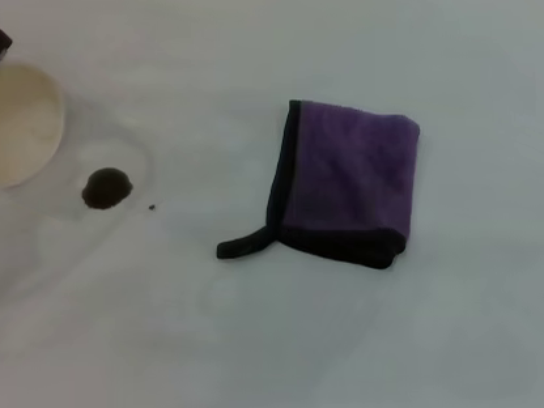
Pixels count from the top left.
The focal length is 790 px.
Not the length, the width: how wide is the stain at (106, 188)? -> Approximately 3.3 centimeters
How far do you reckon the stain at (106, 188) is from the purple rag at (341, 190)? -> Approximately 17.2 centimeters
